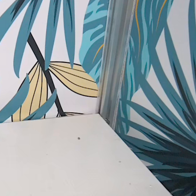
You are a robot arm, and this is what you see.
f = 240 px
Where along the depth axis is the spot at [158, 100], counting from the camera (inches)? approximately 17.2 inches
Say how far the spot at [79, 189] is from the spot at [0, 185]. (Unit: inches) approximately 4.2 inches
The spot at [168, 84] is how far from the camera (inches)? approximately 16.3 inches
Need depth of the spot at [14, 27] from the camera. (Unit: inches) approximately 17.3 inches
